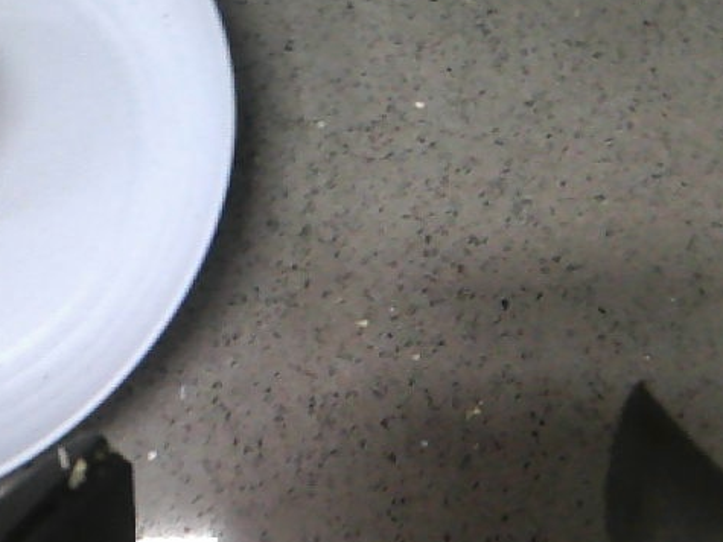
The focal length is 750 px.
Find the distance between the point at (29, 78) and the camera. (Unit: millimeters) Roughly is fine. 268 mm
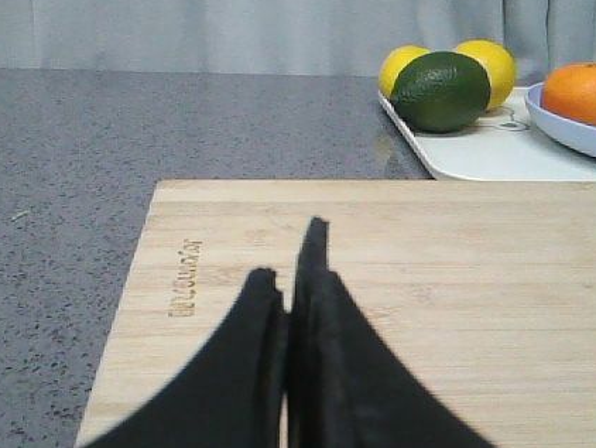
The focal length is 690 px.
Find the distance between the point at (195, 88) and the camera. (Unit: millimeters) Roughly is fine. 706 mm
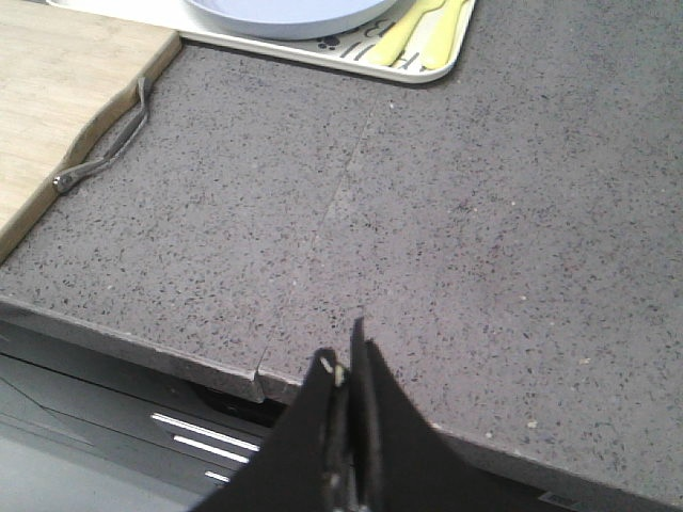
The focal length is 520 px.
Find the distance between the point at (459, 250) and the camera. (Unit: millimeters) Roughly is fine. 324 mm
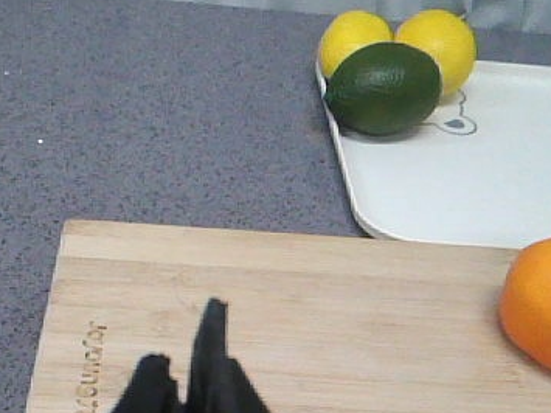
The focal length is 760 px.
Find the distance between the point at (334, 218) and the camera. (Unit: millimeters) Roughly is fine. 498 mm
